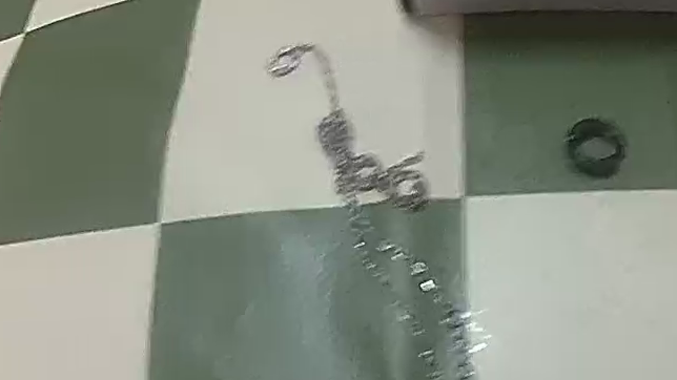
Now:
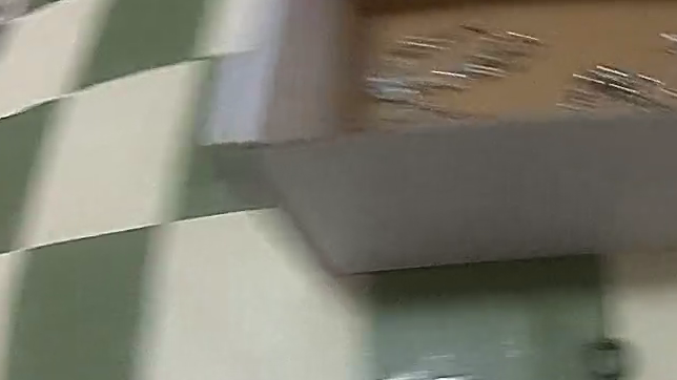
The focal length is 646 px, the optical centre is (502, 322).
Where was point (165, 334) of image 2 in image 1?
[202, 92]
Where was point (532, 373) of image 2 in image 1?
[669, 128]
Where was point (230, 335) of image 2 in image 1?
[288, 85]
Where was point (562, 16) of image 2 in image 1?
out of view
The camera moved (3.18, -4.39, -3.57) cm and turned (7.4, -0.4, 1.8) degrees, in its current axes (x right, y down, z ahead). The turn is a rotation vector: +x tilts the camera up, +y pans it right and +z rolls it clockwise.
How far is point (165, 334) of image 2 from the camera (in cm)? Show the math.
Same point in image 1: (202, 92)
Lens distortion: too large to triangulate
Depth by eye ≈ 19.7 cm
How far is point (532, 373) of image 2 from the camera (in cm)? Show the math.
Same point in image 1: (669, 128)
Lens distortion: too large to triangulate
Depth by eye ≈ 18.8 cm
